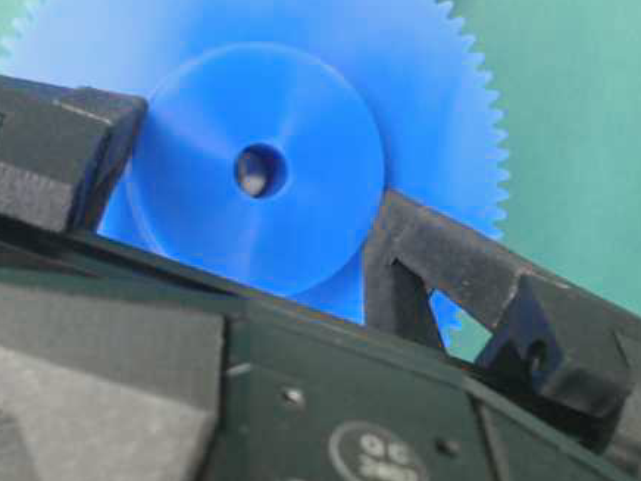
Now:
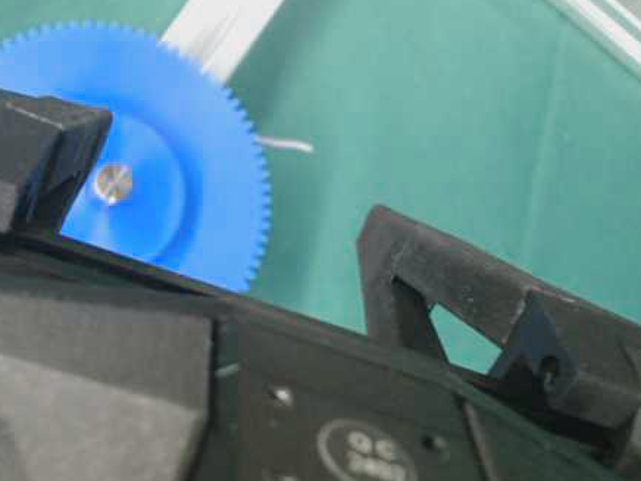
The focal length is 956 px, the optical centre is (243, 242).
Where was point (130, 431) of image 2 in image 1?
moved
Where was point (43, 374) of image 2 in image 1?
moved
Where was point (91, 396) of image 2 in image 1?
moved
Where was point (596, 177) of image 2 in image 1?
out of view
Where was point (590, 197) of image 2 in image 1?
out of view
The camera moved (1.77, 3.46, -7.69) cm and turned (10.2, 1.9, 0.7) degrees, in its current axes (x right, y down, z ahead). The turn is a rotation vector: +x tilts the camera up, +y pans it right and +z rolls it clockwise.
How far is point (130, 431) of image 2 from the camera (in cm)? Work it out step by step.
Match in image 1: it moved, so can't triangulate
Depth by eye: about 9.2 cm
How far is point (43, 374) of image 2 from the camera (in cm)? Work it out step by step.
Match in image 1: it moved, so can't triangulate
Depth by eye: about 9.2 cm
